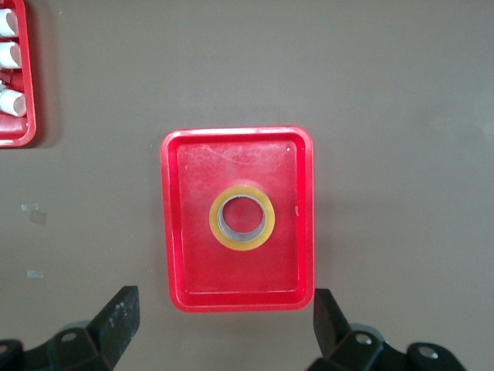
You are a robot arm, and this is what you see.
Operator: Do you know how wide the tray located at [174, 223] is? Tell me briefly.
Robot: Somewhere near 27 centimetres.
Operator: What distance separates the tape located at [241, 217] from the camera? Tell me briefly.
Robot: 56 centimetres or so.
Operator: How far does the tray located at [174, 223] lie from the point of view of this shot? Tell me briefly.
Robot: Around 54 centimetres.
